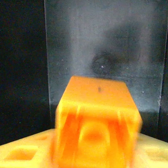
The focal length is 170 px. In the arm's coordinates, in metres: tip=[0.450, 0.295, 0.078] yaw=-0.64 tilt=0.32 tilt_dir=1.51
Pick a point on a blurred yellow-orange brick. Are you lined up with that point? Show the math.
Blurred yellow-orange brick: at (96, 116)
Going straight down, the gripper lands at: (91, 137)
Gap right in the picture ~ 0.005 m
Gap up in the picture ~ 0.020 m
Picture right, in the arm's axes = (cos(yaw), sin(yaw)) = (cos(-0.64), sin(-0.64)) = (0.802, -0.597)
Picture up, in the arm's axes = (-sin(yaw), cos(yaw)) = (0.597, 0.802)
Move = gap right * picture right + gap up * picture up = 0.005 * (0.802, -0.597) + 0.020 * (0.597, 0.802) = (0.016, 0.013) m
Goal = tip + move = (0.450, 0.295) + (0.016, 0.013) = (0.466, 0.308) m
Distance to move = sqrt(0.016**2 + 0.013**2) = 0.021 m
Lined up (within 0.02 m)? 0.021 >= 0.02, so no
